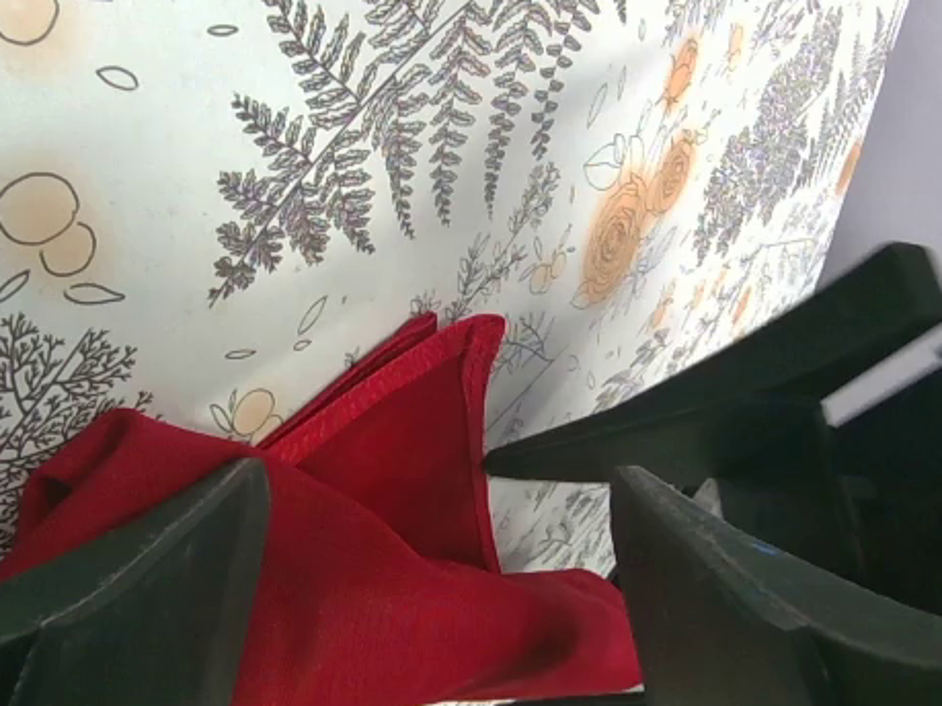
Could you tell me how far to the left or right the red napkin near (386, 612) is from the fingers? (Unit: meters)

0.010 m left.

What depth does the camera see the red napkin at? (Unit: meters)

0.175 m.

